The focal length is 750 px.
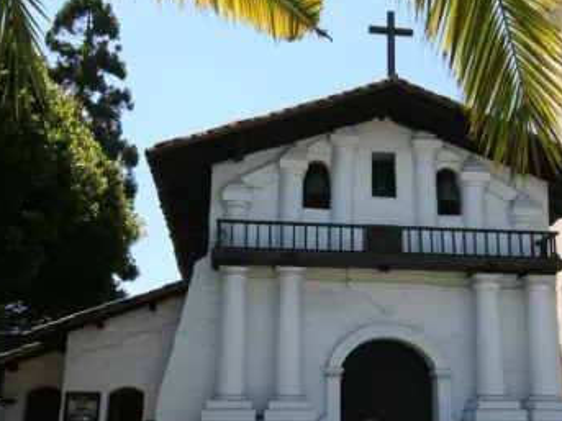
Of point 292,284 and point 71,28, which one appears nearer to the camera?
point 292,284

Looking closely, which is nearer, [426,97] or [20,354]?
[426,97]

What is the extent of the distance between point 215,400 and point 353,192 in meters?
4.99

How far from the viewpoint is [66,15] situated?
32.4 metres

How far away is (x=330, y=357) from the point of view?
14.2 metres

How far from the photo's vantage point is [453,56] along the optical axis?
4080 mm

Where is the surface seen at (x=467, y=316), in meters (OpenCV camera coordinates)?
(3.74, 2.13, 14.67)

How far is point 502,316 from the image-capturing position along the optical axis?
14.6 metres

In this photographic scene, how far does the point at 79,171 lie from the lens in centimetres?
1387

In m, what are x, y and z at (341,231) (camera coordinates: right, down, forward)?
(1.20, 0.42, 14.69)

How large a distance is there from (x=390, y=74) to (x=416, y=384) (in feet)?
20.6

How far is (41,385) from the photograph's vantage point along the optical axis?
18758 millimetres

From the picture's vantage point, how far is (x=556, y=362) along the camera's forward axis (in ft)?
46.5

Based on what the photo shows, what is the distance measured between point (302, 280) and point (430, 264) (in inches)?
98.0

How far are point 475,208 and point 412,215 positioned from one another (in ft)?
4.41

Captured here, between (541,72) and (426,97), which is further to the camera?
(426,97)

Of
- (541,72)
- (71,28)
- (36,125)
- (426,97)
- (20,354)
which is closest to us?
(541,72)

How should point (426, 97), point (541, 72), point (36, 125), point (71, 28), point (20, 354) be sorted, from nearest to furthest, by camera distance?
point (541, 72) → point (36, 125) → point (426, 97) → point (20, 354) → point (71, 28)

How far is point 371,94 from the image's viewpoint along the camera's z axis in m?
15.2

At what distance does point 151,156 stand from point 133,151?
17.1 m

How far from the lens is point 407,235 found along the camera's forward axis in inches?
581

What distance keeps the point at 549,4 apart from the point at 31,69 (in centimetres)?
307

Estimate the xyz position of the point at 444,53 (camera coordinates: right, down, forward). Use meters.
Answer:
(0.90, -0.86, 4.06)
